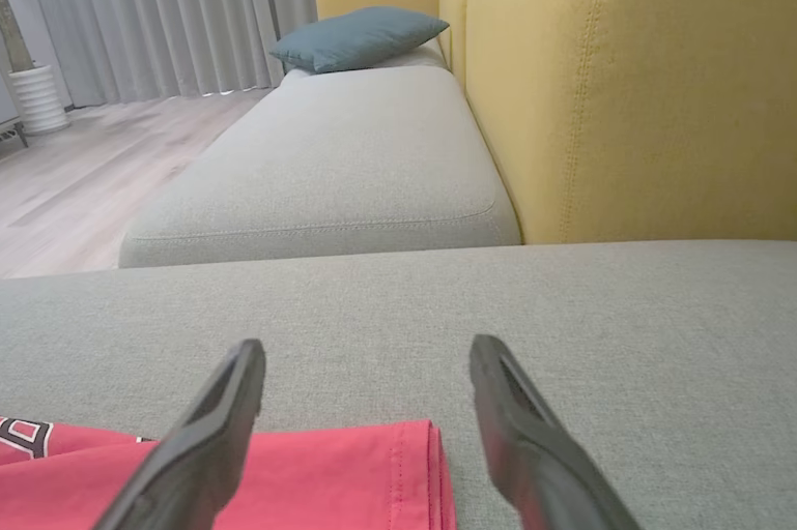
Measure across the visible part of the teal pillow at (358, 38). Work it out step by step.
Actual span: about 52.0 cm
Edges: (283, 61), (433, 17)
Span in the image = sqrt((433 - 283)^2 + (61 - 17)^2) = 156 px
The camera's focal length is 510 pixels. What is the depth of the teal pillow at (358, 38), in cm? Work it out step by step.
Distance = focal length * actual span / span in the image = 510 * 52.0 / 156 = 170.0 cm
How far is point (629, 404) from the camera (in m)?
0.284
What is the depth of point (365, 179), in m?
0.708
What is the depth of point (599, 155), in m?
0.529
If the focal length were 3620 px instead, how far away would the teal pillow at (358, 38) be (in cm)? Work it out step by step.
Distance = focal length * actual span / span in the image = 3620 * 52.0 / 156 = 1206.7 cm
